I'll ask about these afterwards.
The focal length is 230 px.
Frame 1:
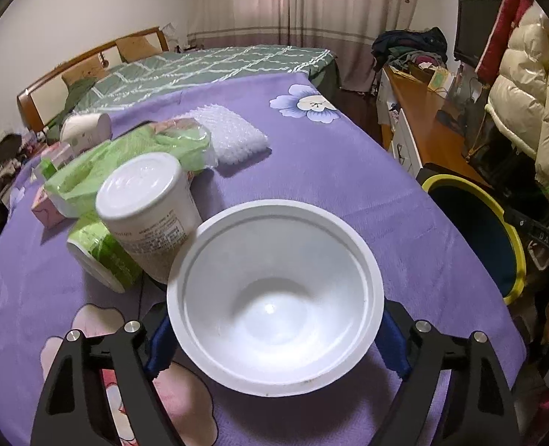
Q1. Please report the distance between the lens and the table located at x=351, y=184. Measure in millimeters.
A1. 210mm, roughly.

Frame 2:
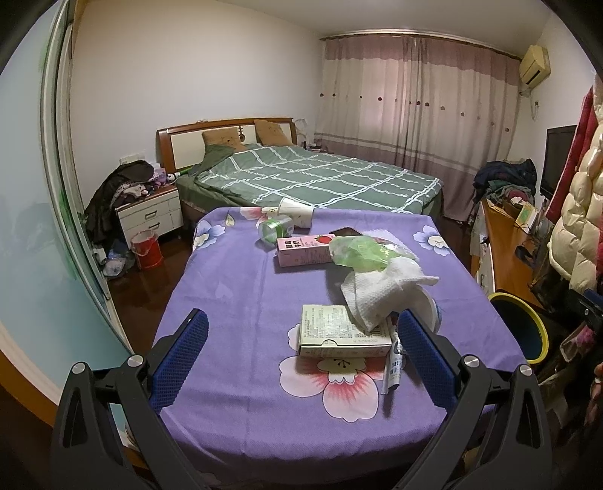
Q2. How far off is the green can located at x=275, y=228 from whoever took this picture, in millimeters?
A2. Its depth is about 507mm.

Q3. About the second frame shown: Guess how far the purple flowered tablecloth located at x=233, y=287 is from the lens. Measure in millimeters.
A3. 399mm.

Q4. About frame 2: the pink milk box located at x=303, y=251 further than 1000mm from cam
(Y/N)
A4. N

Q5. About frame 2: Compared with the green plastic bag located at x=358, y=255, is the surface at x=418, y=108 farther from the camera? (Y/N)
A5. Y

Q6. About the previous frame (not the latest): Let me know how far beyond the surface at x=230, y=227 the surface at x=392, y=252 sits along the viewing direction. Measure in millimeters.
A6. I'd say 56mm.

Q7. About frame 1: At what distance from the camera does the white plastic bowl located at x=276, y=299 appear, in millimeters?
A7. The depth is 110mm.

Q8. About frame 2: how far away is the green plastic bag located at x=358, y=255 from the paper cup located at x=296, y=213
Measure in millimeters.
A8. I'd say 254mm.

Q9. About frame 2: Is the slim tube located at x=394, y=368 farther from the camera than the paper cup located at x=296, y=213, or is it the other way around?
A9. The farther one is the paper cup.

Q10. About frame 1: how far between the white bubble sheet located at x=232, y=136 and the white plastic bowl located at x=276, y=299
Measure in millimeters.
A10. Straight line: 187mm.

